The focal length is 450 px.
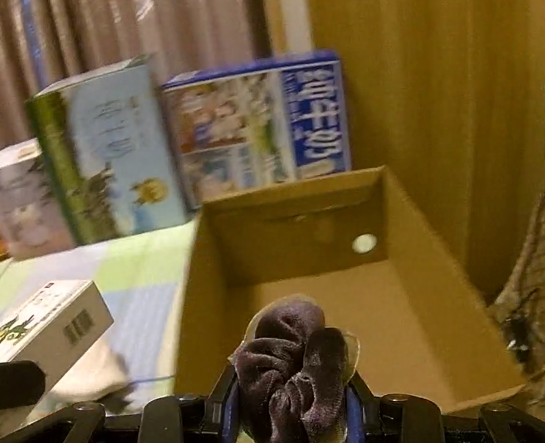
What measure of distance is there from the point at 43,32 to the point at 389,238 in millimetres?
1416

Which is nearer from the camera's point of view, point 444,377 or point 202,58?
point 444,377

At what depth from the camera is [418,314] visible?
462 mm

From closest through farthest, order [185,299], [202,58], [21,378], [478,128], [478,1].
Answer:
[21,378] < [185,299] < [478,1] < [478,128] < [202,58]

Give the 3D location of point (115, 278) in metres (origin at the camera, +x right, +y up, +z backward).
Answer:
(-0.234, -0.081, -0.648)

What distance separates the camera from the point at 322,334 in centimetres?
13.2

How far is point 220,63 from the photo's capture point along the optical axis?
1556 millimetres

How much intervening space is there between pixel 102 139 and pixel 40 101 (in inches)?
4.70

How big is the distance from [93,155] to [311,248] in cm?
37.7

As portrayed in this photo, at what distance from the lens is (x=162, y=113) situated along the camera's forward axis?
0.680 m

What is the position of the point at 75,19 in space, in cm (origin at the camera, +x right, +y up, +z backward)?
(-69.2, 72.6, -139.7)

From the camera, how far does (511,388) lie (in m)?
0.222

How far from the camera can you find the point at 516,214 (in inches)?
37.52

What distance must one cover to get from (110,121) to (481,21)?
2.237 ft

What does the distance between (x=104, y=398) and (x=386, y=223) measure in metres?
0.383

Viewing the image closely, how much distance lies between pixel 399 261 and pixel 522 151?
57.6 centimetres

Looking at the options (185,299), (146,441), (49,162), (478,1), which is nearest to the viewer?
(146,441)

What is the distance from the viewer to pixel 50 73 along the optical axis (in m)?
1.420

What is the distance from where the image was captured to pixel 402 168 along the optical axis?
873 mm

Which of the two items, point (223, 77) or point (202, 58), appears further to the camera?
point (202, 58)

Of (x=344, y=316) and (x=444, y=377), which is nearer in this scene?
(x=444, y=377)

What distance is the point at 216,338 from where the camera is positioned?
43.7cm

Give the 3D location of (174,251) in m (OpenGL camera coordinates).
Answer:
(-0.149, -0.044, -0.685)
